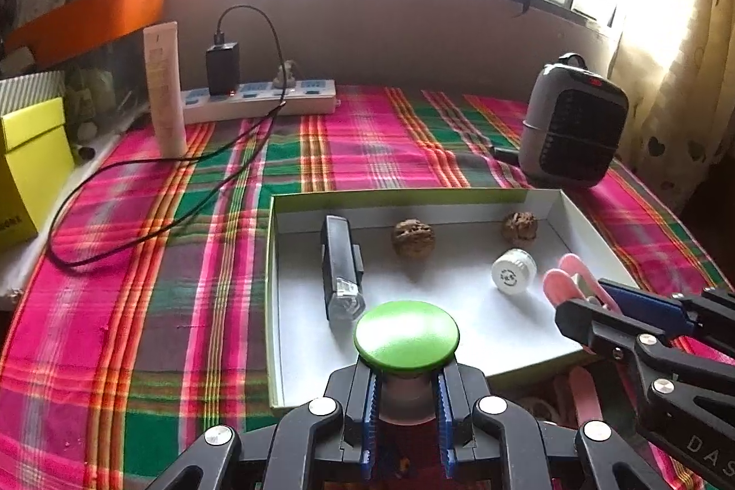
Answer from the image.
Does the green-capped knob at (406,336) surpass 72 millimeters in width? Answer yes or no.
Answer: No.
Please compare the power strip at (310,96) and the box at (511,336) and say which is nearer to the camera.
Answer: The box, by the look of it.
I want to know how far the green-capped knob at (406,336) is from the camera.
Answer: 10.3 centimeters, roughly.
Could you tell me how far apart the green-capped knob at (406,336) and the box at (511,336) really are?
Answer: It comes to 12.5 centimeters.
